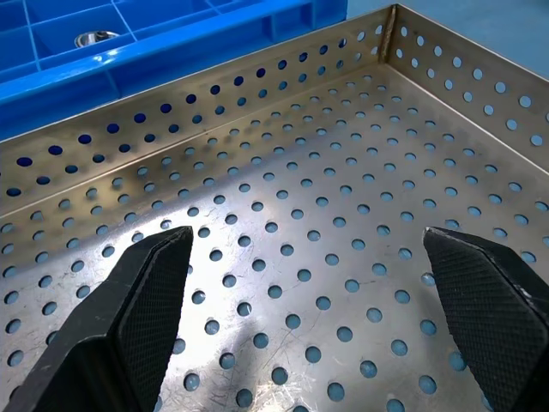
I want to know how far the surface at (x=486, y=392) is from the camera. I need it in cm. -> 7.1 cm
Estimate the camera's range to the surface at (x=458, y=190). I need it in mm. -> 171 mm
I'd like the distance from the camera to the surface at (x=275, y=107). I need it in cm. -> 21.8 cm
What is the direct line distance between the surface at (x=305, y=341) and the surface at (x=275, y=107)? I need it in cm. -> 14.5 cm
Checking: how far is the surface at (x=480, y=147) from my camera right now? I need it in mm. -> 189 mm
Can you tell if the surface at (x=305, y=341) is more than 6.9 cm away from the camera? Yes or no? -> Yes
